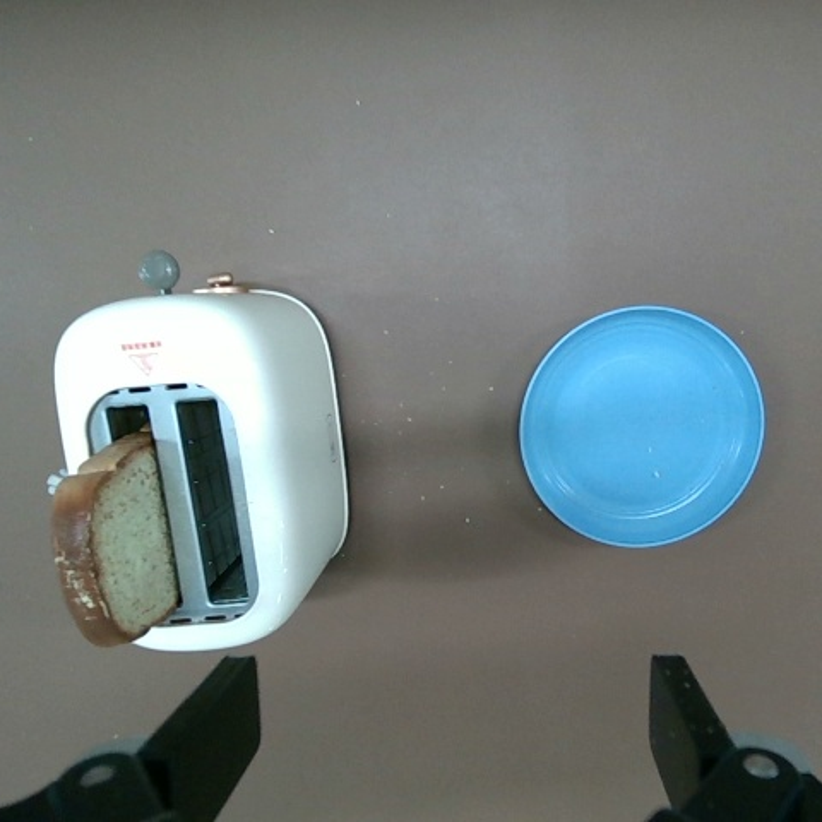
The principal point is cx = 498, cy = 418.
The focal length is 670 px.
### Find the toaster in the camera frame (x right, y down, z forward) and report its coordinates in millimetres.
[-162, -30, 386]

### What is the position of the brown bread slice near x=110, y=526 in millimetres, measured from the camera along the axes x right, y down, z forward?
[-205, 56, 347]

